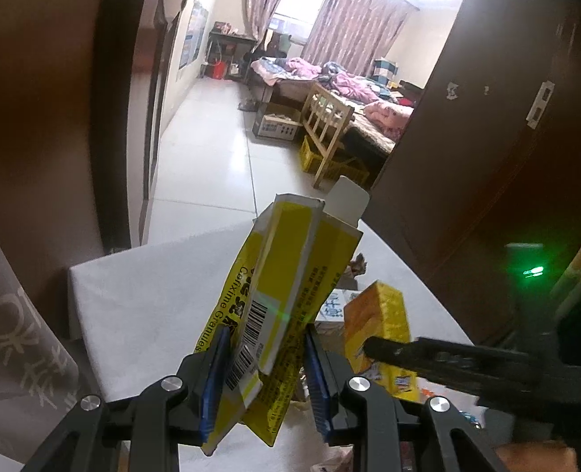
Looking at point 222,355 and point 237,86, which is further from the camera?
point 237,86

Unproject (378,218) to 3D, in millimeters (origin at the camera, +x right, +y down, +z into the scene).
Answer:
(376, -82, 1121)

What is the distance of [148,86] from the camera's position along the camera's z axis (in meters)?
0.504

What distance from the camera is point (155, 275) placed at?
29.9cm

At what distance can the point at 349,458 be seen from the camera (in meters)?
0.174

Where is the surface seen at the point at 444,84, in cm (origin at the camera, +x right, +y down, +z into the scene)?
(57.1, -56.7, 76.6)

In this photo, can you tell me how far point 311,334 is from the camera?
9.5 cm

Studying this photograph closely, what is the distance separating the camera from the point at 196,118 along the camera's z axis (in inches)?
74.83

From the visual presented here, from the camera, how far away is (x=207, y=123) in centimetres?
186.4

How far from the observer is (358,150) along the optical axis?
1.420 meters

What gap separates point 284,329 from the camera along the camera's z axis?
0.080m

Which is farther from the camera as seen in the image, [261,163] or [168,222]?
[261,163]

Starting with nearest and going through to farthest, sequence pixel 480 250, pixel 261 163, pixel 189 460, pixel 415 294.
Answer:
1. pixel 189 460
2. pixel 415 294
3. pixel 480 250
4. pixel 261 163

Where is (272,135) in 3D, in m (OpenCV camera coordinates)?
(-0.121, -0.741, 1.902)

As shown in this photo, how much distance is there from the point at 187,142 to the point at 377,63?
11.900 ft

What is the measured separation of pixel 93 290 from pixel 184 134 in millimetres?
1632

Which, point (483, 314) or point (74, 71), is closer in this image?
point (74, 71)

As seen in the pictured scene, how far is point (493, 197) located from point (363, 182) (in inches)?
43.75

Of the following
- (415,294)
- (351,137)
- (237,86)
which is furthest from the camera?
(237,86)

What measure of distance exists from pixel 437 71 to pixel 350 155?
0.797 meters

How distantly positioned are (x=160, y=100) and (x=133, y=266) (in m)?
0.820

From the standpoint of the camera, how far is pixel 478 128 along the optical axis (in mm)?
646

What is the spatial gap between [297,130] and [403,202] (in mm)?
1191
